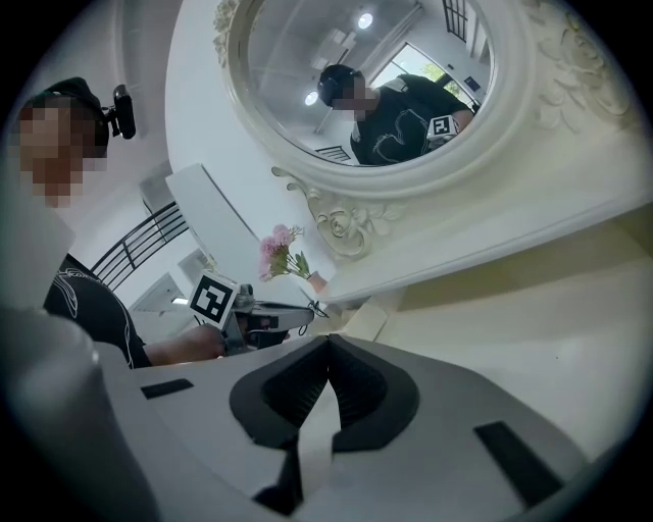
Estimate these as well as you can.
* **camera range to point (208, 303):** 18 centimetres
* **depth at point (314, 393):** 8 centimetres
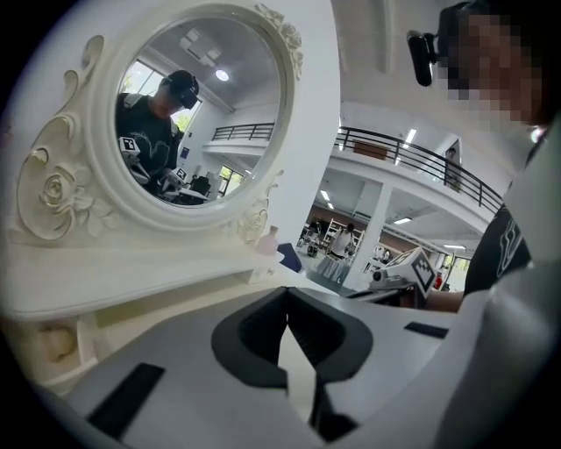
* **camera range to point (370, 259):** 238 centimetres
* **depth at point (347, 115):** 317 centimetres
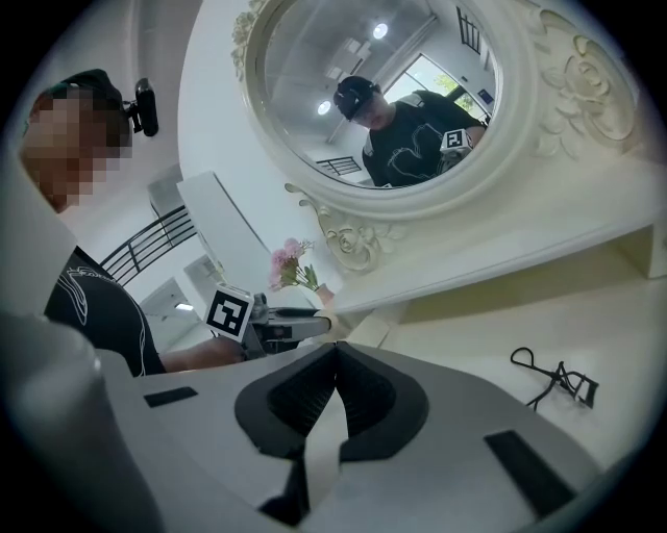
* **camera range to point (273, 225):** 65 centimetres
* **depth at point (276, 246):** 76 centimetres
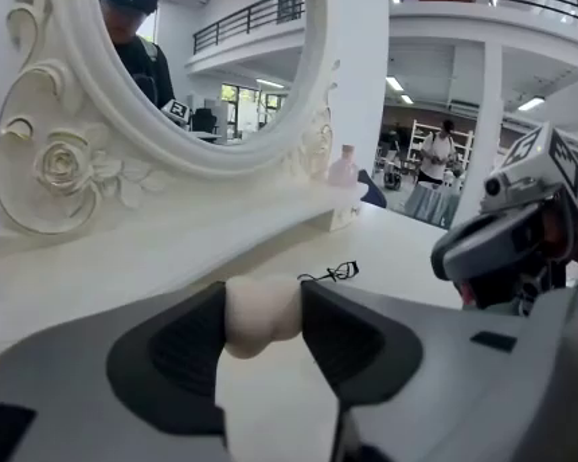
* **camera range to point (250, 318):** 9 centimetres
* **depth at point (248, 374):** 19 centimetres
